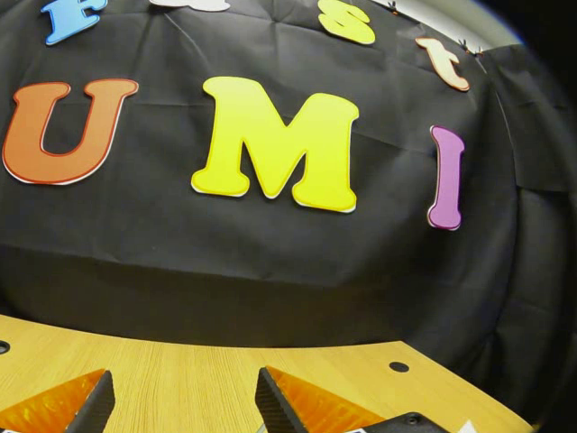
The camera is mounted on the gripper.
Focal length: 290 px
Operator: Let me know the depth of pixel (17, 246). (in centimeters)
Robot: Estimated at 36.3 cm.
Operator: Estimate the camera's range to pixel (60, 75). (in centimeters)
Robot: Maybe 41.8 cm.
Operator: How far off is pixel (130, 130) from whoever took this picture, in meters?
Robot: Looks like 0.471 m.
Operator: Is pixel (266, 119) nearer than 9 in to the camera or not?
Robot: no
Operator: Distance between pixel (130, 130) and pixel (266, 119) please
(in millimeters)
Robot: Approximately 271 mm.
